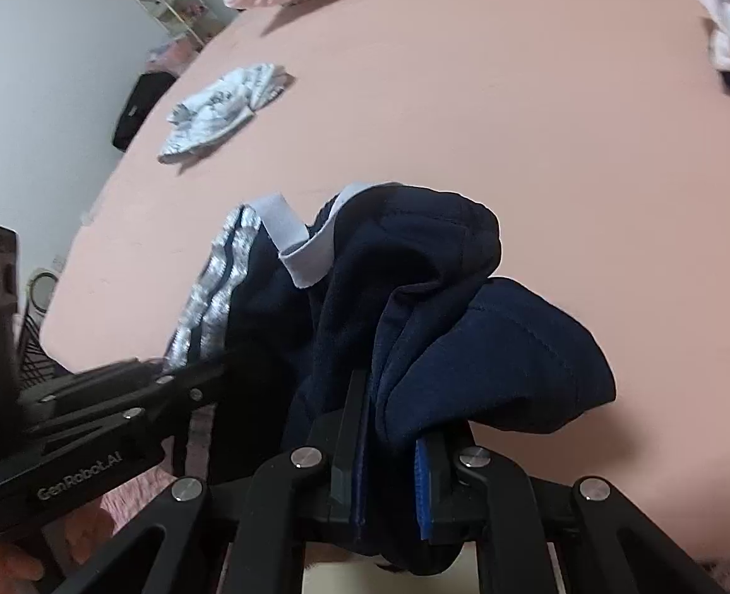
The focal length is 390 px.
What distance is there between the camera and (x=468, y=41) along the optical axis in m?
0.412

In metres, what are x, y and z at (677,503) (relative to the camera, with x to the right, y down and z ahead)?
(0.165, 0.116, 0.142)

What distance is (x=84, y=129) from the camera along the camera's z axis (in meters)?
1.768

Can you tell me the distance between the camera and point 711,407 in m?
0.152

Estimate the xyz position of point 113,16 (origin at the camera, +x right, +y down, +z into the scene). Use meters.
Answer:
(-1.706, -1.788, 1.694)

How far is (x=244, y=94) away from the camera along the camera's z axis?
0.597 m

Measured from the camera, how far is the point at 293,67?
2.074 feet

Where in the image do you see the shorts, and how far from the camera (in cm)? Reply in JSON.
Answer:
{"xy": [456, 347], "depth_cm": 10.2}

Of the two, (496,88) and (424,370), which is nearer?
(424,370)

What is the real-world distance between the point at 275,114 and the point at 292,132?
0.095 m

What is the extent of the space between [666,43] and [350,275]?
434mm

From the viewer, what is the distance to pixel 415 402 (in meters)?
0.094

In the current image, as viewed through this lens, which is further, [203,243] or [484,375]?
[203,243]

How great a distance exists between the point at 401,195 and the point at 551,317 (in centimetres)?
6.5

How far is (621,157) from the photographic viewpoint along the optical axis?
0.803 feet

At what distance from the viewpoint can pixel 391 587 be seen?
0.202m

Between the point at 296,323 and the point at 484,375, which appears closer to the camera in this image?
the point at 484,375

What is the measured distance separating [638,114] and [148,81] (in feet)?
8.166
